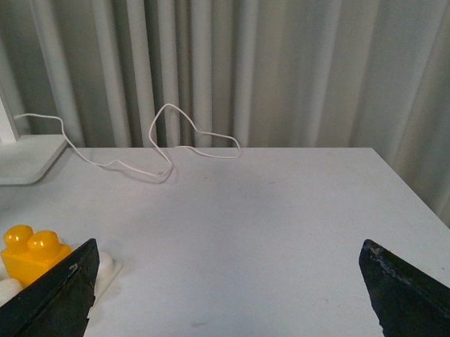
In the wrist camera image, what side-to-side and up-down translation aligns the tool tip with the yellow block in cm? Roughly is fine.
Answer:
left: 16 cm; down: 14 cm
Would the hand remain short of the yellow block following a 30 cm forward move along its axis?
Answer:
no
